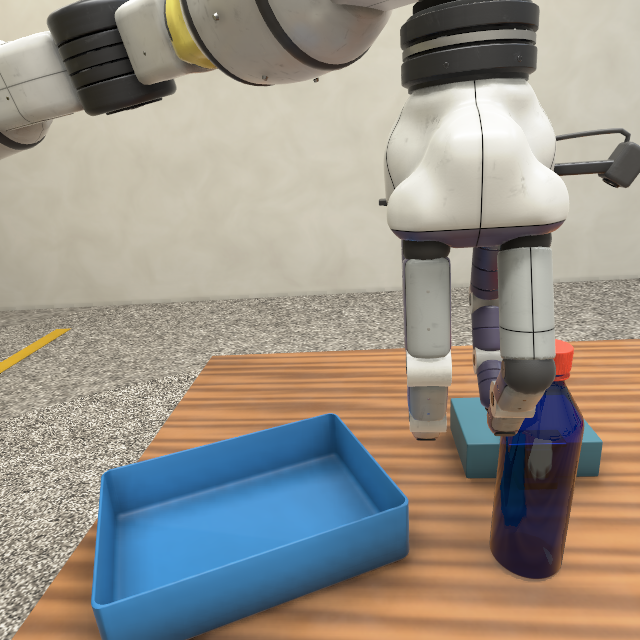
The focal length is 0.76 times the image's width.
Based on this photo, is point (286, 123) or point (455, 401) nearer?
point (455, 401)

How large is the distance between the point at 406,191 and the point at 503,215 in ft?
0.187

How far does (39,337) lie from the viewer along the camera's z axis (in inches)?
142.34

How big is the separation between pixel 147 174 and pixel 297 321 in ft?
5.636

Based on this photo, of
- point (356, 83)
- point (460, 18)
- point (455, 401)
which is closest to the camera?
point (460, 18)

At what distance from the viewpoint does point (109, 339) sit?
11.340 ft

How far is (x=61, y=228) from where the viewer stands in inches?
161.61

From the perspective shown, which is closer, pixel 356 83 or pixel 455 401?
pixel 455 401

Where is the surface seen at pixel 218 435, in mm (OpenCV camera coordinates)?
(-138, 157, 671)

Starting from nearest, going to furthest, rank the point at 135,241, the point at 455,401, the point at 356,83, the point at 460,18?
the point at 460,18 → the point at 455,401 → the point at 356,83 → the point at 135,241

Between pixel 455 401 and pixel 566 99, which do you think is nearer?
pixel 455 401

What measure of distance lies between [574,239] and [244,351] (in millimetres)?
2685

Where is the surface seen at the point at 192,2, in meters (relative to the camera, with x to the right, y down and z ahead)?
(-0.104, -0.260, 0.403)

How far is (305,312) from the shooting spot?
3703 millimetres

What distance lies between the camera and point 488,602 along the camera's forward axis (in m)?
0.399

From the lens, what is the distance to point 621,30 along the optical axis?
10.990 ft

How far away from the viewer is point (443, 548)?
45.5 centimetres

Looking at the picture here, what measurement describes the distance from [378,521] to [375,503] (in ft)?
0.290

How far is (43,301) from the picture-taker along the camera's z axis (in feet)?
14.225

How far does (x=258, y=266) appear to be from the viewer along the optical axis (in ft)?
13.400

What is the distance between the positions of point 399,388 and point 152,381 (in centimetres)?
224.7

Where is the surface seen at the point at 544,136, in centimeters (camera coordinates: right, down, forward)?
(13.9, -11.3, 30.5)

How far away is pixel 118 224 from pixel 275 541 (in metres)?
4.053
